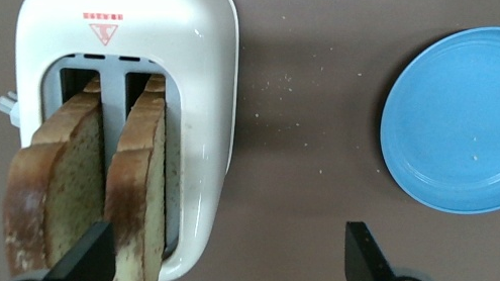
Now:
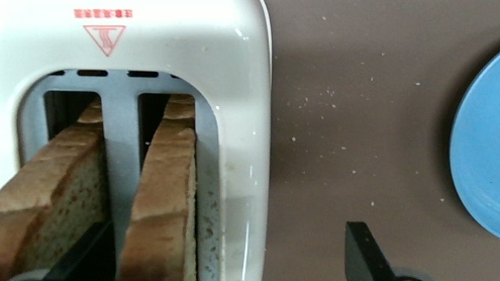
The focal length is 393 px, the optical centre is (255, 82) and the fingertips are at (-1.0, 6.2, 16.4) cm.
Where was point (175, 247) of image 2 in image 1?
[142, 166]
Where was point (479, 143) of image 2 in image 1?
[407, 125]
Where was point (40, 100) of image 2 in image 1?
[57, 74]
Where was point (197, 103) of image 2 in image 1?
[167, 81]
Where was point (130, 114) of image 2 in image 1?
[120, 87]
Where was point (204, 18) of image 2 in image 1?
[172, 22]
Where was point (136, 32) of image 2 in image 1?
[125, 30]
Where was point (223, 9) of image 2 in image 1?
[186, 15]
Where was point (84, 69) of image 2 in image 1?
[88, 53]
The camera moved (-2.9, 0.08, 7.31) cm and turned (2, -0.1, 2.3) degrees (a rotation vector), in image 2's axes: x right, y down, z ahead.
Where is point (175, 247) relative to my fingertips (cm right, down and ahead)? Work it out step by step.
Match in image 1: (142, 166)
Lens distortion: small
Corrected for the turn = (142, 166) rotated by (-2, 0.1, -2.3) degrees = (146, 185)
Shift in y = 185 - 247 = -62 px
Pixels from centre = 185 - 82 = 103 px
Depth = (focal length * move down - pixels from centre * move ahead) / shift = (393 * 0.08 - 103 * 7.31) / (-62) = (31.44 - 752.93) / (-62) = -721.49 / (-62) = 11.6 cm
Right of the camera = (x - centre x) * depth / focal length = (175 - 255) * 11.6 / 393 = -2.4 cm
Down from the camera = (y - centre y) * depth / focal length = (247 - 82) * 11.6 / 393 = 4.9 cm
Offset = (right, down, depth) - fingertips = (-2.4, 4.9, 11.6) - (-1.0, 6.2, 16.4) = (-1.4, -1.3, -4.8) cm
Would closing now pinch that exact spot? maybe
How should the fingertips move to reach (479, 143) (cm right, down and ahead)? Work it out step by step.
Match in image 1: (407, 125)
Lens distortion: small
Corrected for the turn = (407, 125) rotated by (-2, 0.1, -2.3) degrees = (410, 133)
Shift in x = 410 - 479 = -69 px
Pixels from centre = 410 - 255 = 155 px
Depth = (focal length * move right - pixels from centre * move ahead) / shift = (393 * (-2.9) - 155 * 7.31) / (-69) = (-1139.7 - 1133.05) / (-69) = -2272.75 / (-69) = 32.9 cm
Right of the camera ≈ 18.9 cm
Down from the camera ≈ 5.2 cm
Offset = (right, down, depth) - fingertips = (18.9, 5.2, 32.9) - (-1.0, 6.2, 16.4) = (19.9, -1.0, 16.5) cm
Would closing now pinch that exact spot? no
